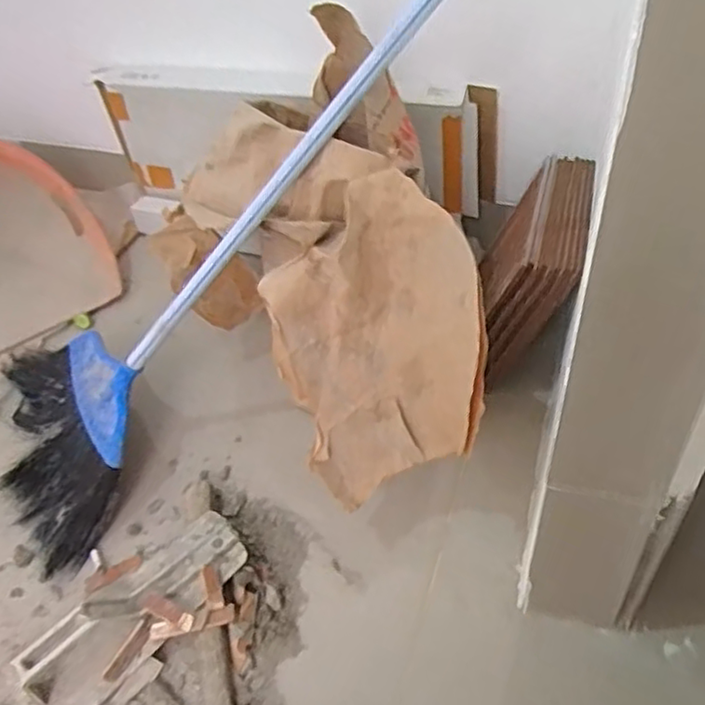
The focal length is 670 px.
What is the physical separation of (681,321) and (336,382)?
1.288 feet

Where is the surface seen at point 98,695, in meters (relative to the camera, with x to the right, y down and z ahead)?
(-0.244, 0.334, 0.684)

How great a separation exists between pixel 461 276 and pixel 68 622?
1.651 ft

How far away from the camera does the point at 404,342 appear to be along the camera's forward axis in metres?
0.694

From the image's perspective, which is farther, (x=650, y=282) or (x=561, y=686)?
(x=561, y=686)

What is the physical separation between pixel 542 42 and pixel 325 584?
76.4cm

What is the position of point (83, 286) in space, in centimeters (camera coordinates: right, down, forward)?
(-46.8, -11.8, 123.3)

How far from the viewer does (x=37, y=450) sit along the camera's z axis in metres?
0.918

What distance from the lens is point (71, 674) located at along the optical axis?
2.309ft

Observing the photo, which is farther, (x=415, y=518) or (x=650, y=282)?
(x=415, y=518)

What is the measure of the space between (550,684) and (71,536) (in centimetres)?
55.2

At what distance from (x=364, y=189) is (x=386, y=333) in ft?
0.489

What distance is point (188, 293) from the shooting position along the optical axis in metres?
0.783

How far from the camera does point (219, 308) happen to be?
38.11 inches

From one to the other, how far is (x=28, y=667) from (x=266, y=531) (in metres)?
0.263

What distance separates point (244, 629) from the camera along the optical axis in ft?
2.345

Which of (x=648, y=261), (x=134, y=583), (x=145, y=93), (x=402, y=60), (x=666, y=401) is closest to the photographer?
(x=648, y=261)

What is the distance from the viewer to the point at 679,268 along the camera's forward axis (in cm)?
36.0

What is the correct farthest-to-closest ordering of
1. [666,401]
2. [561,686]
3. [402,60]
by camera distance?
[402,60] > [561,686] > [666,401]

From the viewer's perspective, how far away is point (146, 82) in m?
1.128

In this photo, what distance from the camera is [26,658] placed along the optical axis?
0.667m

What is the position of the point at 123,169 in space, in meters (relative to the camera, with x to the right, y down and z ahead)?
(-0.461, -0.378, 1.420)

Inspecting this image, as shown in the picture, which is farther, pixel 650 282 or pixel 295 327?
pixel 295 327
